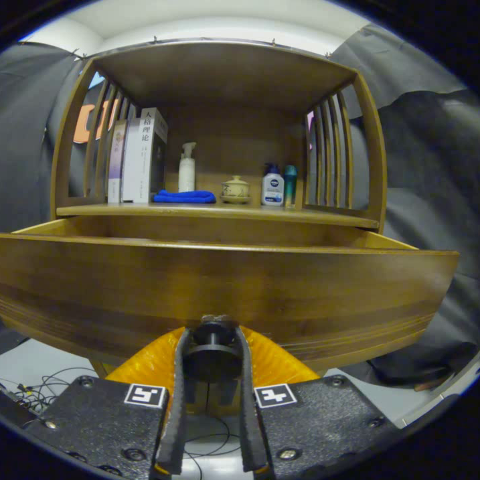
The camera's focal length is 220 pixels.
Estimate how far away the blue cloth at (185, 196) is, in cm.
50.3
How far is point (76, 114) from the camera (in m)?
0.251
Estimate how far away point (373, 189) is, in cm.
27.7
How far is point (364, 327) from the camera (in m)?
0.155
